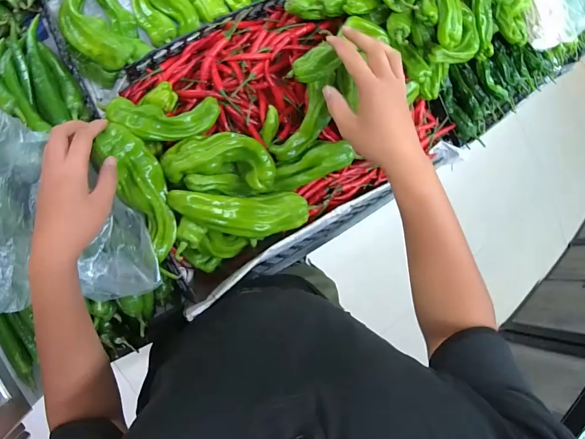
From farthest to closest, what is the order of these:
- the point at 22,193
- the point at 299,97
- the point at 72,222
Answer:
the point at 299,97 → the point at 22,193 → the point at 72,222

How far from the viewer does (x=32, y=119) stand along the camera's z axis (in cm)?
34.3

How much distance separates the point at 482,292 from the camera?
0.365 meters

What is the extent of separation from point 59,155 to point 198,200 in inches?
6.52

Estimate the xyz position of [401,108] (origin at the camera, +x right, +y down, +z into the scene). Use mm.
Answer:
(118, -116, 369)

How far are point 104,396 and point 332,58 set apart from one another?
46.4 centimetres

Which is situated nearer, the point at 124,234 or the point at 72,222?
the point at 72,222

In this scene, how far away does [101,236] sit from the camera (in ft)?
1.327

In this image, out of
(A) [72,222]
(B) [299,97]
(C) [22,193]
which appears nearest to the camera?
(A) [72,222]

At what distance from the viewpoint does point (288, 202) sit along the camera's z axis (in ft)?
1.581

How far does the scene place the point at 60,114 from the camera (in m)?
0.373

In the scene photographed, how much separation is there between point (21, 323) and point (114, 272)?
166 mm

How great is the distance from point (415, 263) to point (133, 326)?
1.361 ft

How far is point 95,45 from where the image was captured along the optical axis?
1.291 feet

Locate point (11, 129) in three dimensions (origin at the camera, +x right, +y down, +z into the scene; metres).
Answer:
(-0.278, -0.085, 0.280)

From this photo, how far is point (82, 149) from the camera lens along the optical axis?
0.313m

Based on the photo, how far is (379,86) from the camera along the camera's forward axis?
1.187 ft

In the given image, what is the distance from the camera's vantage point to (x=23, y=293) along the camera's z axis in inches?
13.02

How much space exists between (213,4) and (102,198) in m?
0.358

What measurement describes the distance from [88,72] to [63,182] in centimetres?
24.4

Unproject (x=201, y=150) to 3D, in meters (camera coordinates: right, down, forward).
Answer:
(-0.109, -0.083, 0.431)
